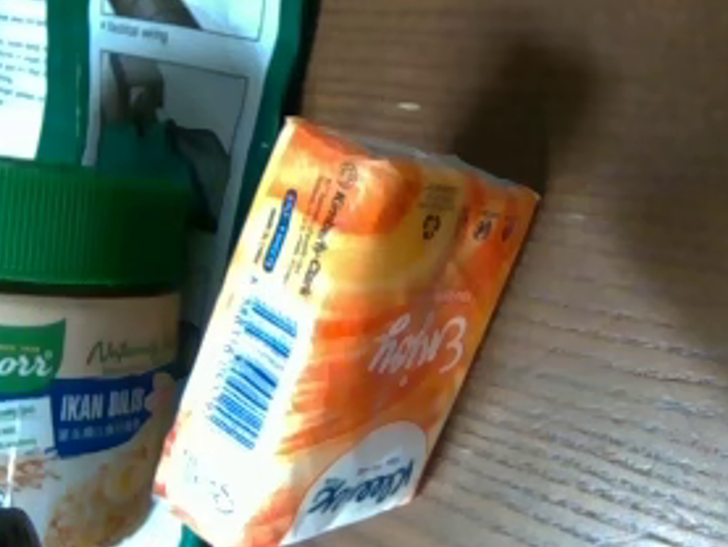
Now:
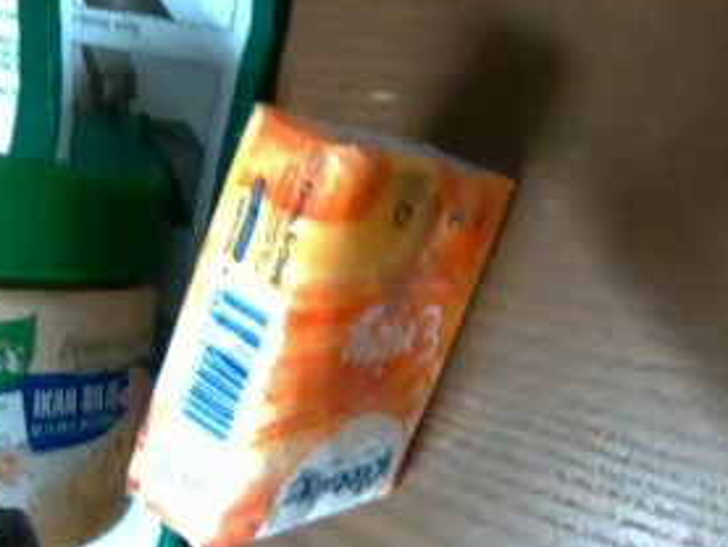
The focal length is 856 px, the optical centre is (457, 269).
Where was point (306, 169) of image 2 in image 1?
[337, 182]
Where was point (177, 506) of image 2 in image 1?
[202, 512]
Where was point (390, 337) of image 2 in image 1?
[415, 348]
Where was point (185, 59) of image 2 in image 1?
[212, 68]
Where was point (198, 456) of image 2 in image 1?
[224, 462]
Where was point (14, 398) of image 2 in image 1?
[42, 403]
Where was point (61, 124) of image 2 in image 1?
[88, 131]
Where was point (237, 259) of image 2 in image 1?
[267, 269]
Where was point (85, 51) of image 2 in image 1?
[113, 59]
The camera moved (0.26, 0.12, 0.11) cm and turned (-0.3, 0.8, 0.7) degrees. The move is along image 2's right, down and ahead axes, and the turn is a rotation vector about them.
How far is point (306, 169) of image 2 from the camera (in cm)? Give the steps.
In image 1: (337, 182)
Lens distortion: small
Without the rotation = (337, 182) rotated by (0.3, -0.8, -0.7) degrees = (324, 179)
Disparity in x = 324 - 306 = 18 px
Pixels from centre = 324 - 457 = -133 px
Depth = (focal length * move right - pixels from centre * move ahead) / disparity = (856 * 0.26 - (-133) * 0.11) / 18 = (222.56 - (-14.63)) / 18 = 237.19 / 18 = 13.2 cm
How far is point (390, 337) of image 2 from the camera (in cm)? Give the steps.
In image 1: (415, 348)
Lens distortion: small
Without the rotation = (415, 348) rotated by (0.3, -0.8, -0.7) degrees = (404, 344)
Disparity in x = 404 - 390 = 14 px
Pixels from centre = 404 - 457 = -53 px
Depth = (focal length * move right - pixels from centre * move ahead) / disparity = (856 * 0.26 - (-53) * 0.11) / 14 = (222.56 - (-5.83)) / 14 = 228.39 / 14 = 16.3 cm
